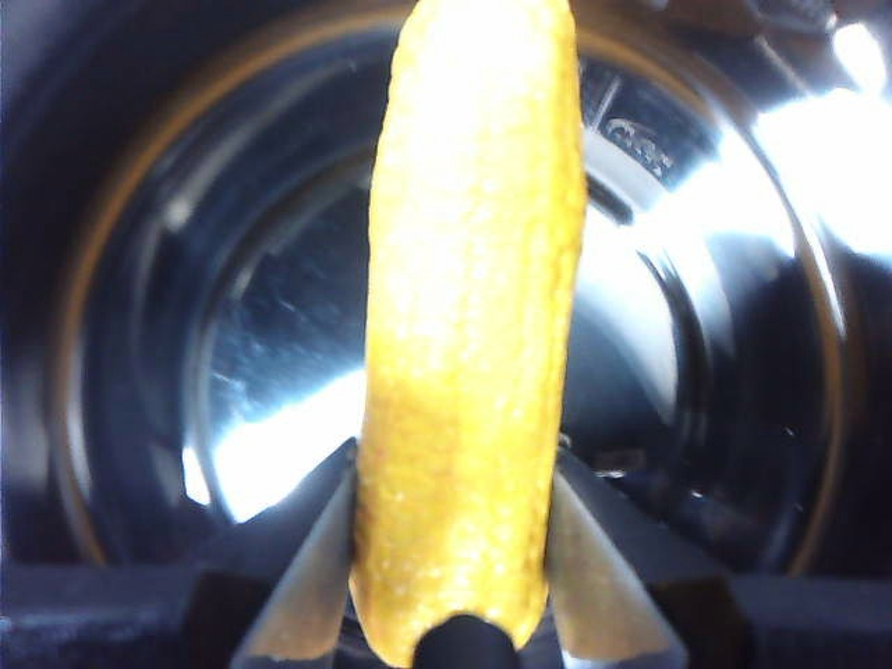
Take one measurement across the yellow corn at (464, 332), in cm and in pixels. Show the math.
Actual span ~ 3.2 cm
Endpoints: (367, 328), (567, 338)
Span in the image = sqrt((567 - 367)**2 + (338 - 328)**2) = 200 px
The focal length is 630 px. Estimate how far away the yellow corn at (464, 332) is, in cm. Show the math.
Depth = focal length * actual span / span in the image = 630 * 3.2 / 200 = 10.1 cm
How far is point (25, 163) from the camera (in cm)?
12.0
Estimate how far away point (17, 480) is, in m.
0.138
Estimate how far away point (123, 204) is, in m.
0.142
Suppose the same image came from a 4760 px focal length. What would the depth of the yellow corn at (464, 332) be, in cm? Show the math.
Depth = focal length * actual span / span in the image = 4760 * 3.2 / 200 = 76.2 cm
